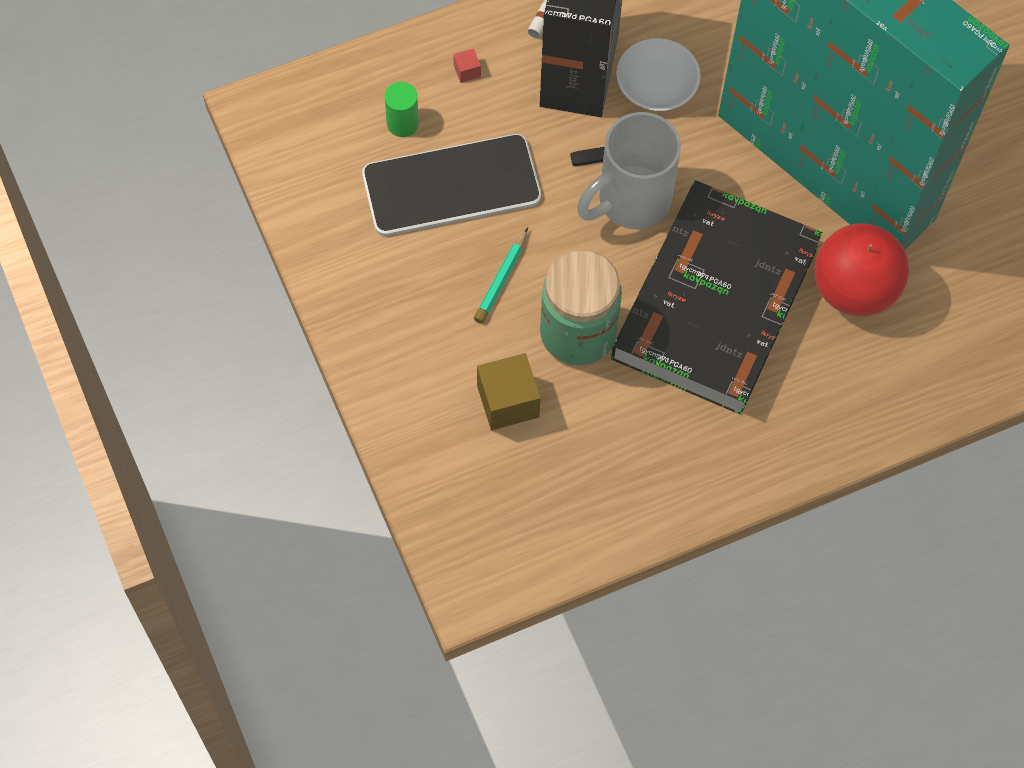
Query: How much distance separates the camera from the block at (x=508, y=391), in feet? Round it. Leave out the unit.
Result: 6
Query: At what distance from the camera does the box at (x=863, y=100) appear, in feet? Round it. Leave out the unit.
Result: 6
Query: Tell me the distance from the camera to the mug at (x=637, y=155). Report lengths in feet. Round it. Leave out the unit.
Result: 6
Query: How much distance separates the camera from the phone at (x=451, y=184), in feet? Round it. Leave out the unit.
Result: 6
Query: how far apart the spot at pixel (x=1006, y=440) and the block at (x=508, y=391)
Report lengths in feet. Round it. Leave out the unit.
Result: 4
